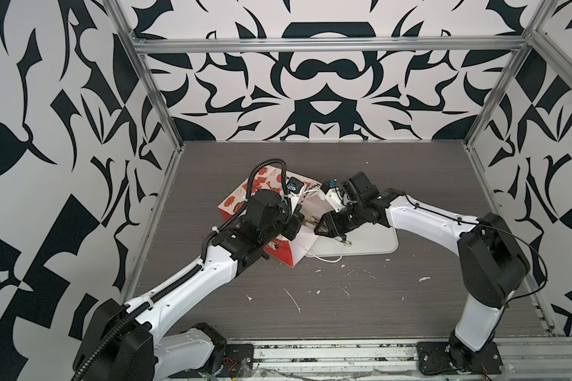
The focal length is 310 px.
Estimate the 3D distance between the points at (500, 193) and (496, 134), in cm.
21.7
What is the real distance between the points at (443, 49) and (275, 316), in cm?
95.1
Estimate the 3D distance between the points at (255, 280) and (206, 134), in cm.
63.4
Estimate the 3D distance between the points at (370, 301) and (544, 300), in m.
0.51
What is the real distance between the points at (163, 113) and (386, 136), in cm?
86.9
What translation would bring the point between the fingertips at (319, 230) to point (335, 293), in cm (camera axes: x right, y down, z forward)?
4.3, 17.3, -1.8
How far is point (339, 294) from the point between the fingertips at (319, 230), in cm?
18.6
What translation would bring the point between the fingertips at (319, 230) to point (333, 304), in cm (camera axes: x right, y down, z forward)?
3.7, 19.9, -3.0
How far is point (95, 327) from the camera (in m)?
0.42
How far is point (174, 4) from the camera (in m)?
0.88
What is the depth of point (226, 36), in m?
0.95
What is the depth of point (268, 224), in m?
0.63
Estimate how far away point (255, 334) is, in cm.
79.3
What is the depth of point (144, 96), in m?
1.05
